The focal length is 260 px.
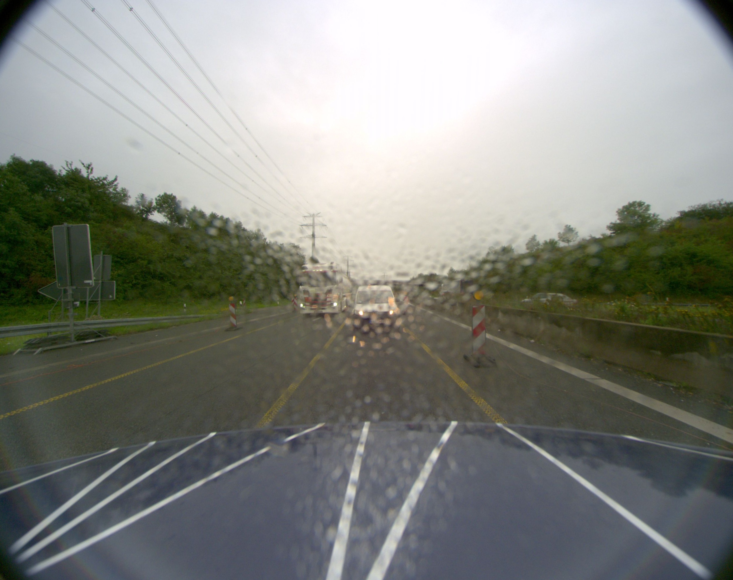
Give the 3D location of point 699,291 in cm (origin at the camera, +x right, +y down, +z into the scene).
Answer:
(4466, -15, 3464)

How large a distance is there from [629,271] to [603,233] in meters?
14.9

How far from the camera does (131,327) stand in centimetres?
1162

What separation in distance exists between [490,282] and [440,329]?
6737cm

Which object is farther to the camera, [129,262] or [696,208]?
[696,208]

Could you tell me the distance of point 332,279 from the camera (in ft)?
55.2

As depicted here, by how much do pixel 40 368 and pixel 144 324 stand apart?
21.5 ft

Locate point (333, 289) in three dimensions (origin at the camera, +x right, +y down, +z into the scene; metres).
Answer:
(-2.13, -0.23, 15.79)

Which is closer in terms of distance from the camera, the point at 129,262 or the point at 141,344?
the point at 141,344

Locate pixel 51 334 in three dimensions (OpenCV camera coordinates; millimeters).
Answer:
(-10780, 1429, 8766)

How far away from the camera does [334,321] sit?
14377mm

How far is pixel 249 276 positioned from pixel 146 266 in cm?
1341

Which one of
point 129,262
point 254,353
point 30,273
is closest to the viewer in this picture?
point 254,353

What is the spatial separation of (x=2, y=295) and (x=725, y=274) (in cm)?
7589

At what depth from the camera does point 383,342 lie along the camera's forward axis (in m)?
8.36

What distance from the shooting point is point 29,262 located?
786 inches

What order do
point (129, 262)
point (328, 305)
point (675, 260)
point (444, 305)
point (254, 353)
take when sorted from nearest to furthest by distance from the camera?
point (254, 353), point (328, 305), point (444, 305), point (129, 262), point (675, 260)

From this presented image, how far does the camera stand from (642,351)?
443 cm

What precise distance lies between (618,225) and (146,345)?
76.9m

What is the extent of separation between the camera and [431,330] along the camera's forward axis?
34.7 feet

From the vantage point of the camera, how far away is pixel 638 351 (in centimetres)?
450

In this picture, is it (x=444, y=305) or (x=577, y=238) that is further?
(x=577, y=238)

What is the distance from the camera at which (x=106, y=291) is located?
42.9 ft
